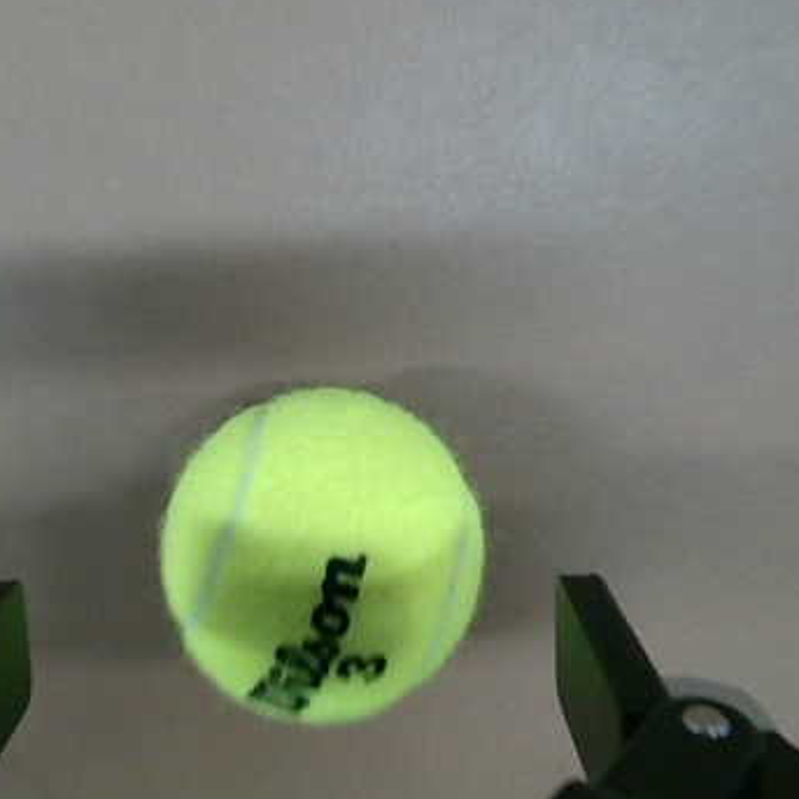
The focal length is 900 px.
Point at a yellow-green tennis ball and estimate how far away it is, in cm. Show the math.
Location: (324, 518)
Endpoints: (249, 411), (394, 701)
Size in pixels = sqrt((394 - 249)^2 + (701 - 411)^2) = 324 px
Real size: about 6.7 cm
Depth = focal length * real size / size in pixels = 900 * 6.7 / 324 = 18.6 cm
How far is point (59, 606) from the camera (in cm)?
22.8
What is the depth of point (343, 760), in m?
0.229
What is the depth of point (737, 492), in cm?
22.1
